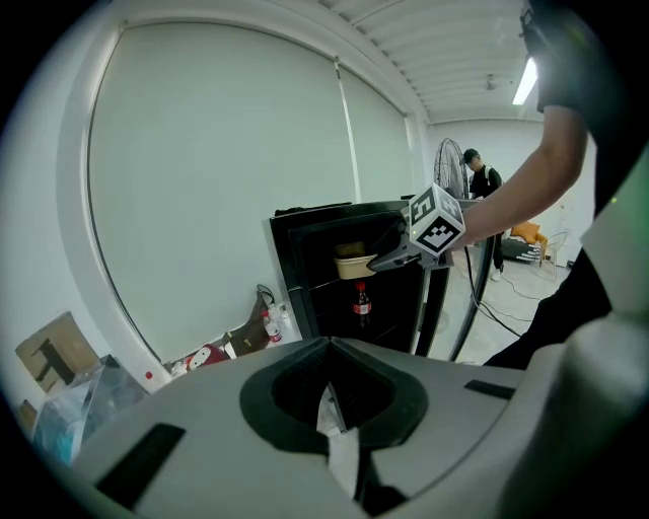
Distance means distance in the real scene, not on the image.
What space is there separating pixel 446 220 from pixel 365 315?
0.368 m

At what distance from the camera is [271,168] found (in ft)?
2.724

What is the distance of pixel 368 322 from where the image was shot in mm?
481

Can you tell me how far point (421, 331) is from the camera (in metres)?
0.442

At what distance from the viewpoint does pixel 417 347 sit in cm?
46.8

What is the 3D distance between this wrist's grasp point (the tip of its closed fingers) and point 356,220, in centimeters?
18.9

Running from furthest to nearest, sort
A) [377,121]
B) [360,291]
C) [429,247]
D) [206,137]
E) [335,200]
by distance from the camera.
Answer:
[377,121] → [335,200] → [206,137] → [360,291] → [429,247]

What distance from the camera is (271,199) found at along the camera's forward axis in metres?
0.870

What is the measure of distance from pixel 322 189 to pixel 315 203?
136mm

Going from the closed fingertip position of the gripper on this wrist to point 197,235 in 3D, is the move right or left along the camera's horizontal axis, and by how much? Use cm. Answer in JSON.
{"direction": "left", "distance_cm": 66.3}

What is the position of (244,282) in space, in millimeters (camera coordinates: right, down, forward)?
(-482, 130, 830)

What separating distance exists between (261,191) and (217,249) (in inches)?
16.49

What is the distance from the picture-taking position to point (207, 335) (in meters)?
0.692

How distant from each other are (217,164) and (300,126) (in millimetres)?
653

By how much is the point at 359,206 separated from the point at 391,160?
2103mm

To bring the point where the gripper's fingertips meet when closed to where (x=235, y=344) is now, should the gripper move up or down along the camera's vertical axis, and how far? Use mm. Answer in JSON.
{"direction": "down", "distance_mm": 346}

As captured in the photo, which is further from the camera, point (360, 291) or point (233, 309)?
point (233, 309)

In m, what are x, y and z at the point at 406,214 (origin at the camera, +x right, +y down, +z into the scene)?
(0.145, -0.084, 0.256)

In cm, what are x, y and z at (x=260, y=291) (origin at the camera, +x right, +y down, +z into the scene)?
(-39.3, 18.4, 84.7)

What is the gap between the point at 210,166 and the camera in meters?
0.610

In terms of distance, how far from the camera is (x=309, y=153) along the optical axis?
0.978 metres

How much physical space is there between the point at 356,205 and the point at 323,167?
3.434ft

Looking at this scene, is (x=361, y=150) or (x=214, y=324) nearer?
(x=214, y=324)

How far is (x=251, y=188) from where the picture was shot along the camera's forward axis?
0.783 meters

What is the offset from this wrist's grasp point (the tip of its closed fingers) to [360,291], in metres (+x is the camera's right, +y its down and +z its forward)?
(0.092, 0.040, 0.337)

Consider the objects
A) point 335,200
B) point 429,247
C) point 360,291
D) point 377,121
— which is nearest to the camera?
point 429,247

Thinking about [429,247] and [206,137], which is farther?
[206,137]
